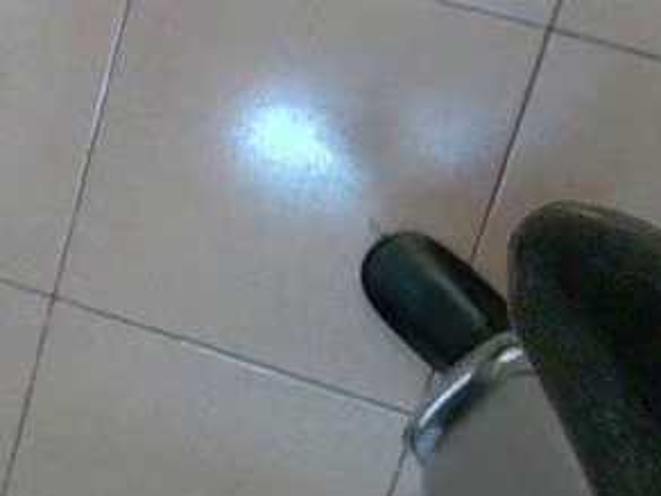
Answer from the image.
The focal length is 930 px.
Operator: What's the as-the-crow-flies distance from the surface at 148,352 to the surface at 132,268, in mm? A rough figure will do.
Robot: 69
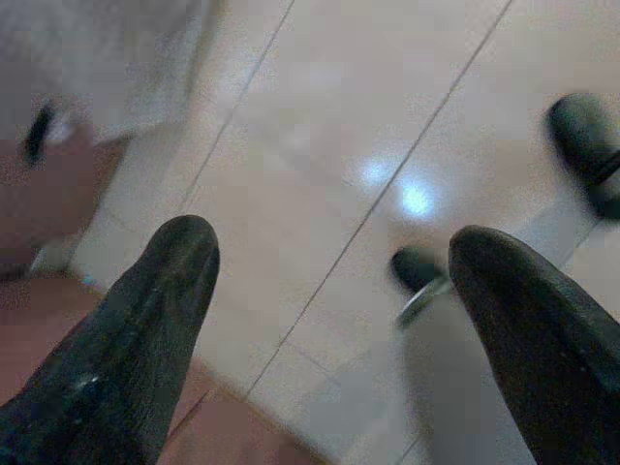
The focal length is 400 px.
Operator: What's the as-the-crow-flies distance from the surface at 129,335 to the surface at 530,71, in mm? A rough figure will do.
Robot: 673
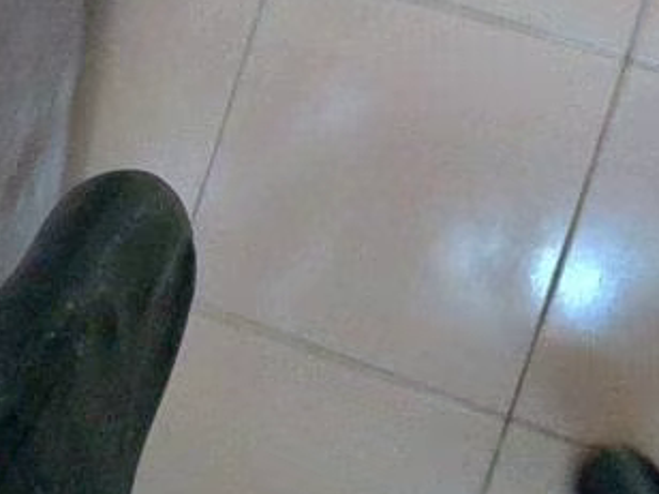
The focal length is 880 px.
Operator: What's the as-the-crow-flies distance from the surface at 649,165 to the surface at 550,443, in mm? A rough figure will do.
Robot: 226
